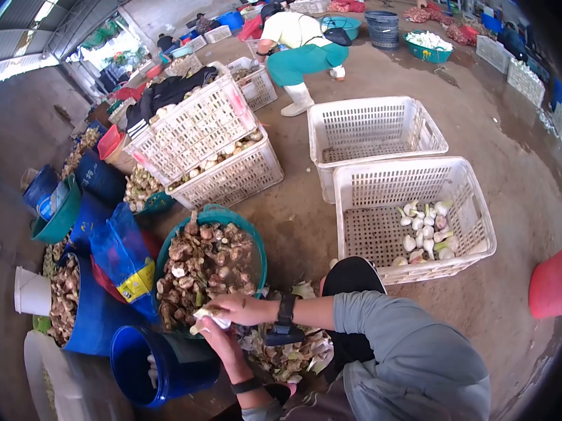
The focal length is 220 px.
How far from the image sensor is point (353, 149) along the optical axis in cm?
109.3

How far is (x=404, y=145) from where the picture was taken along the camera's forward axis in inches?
39.80

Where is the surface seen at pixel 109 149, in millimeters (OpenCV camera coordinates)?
(-1400, -523, 1311)

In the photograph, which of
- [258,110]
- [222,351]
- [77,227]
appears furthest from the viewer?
[258,110]

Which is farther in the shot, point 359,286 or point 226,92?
point 226,92

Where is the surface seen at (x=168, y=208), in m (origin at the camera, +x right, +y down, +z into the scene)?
(-0.691, -0.012, 1.201)

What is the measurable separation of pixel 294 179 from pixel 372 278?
77.8cm

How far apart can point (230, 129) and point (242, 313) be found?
0.72m

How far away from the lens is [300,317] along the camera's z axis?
35.0cm

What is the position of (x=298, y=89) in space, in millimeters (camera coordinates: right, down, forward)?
(124, -766, 1209)

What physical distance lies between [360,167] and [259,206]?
1.818ft

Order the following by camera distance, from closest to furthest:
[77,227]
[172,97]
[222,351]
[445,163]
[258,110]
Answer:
[222,351]
[445,163]
[172,97]
[77,227]
[258,110]

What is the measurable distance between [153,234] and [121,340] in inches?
32.19

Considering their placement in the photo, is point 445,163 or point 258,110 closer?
point 445,163

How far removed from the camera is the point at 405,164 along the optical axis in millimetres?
638

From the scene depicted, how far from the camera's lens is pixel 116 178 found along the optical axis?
160.1 centimetres

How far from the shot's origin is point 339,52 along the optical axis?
42.95 inches

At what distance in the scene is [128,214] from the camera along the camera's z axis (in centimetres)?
97.6

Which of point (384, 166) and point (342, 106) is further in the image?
point (342, 106)

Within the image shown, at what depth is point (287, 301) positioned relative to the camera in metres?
0.37

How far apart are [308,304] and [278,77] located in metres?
1.26

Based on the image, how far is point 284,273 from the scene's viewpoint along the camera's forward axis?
87.1 centimetres

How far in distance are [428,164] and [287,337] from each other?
70.8cm
